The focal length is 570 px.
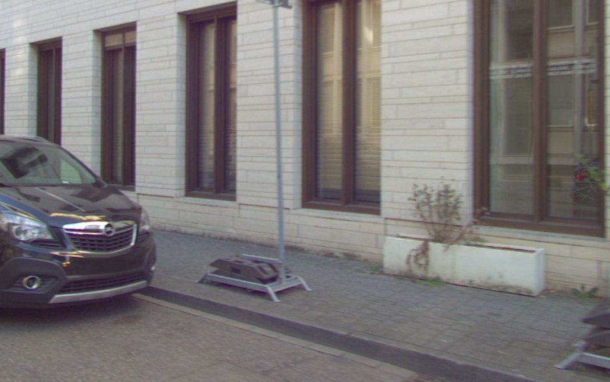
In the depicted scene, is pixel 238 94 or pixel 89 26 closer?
pixel 238 94

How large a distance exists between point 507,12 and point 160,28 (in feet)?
17.7

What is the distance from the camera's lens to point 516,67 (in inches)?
311

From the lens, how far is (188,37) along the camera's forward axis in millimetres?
9191

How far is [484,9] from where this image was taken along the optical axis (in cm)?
659

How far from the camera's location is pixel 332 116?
26.5ft

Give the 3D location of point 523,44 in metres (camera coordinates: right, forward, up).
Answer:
(3.04, 8.12, 2.00)

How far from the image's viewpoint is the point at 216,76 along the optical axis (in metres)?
8.95

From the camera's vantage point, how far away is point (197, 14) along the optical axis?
29.7 feet

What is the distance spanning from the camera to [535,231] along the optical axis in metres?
6.50

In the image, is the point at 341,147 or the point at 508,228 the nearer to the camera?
the point at 508,228

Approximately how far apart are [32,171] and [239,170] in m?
3.31

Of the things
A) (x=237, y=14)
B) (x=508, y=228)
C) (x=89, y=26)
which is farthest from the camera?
(x=89, y=26)

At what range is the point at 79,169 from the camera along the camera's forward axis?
6.11 meters

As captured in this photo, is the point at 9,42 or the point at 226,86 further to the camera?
the point at 9,42

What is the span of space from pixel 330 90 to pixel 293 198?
1.59 metres

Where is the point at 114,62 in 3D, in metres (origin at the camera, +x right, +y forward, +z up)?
(-3.76, 10.75, 2.45)

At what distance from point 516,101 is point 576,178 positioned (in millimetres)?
2464

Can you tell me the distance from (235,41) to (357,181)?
3036 mm

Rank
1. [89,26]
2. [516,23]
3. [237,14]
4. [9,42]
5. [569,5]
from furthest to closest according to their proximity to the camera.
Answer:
[9,42]
[89,26]
[569,5]
[237,14]
[516,23]

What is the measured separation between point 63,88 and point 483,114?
821 cm

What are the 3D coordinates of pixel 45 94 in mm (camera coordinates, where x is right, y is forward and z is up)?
(-5780, 12059, 2066)

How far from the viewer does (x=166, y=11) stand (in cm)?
919
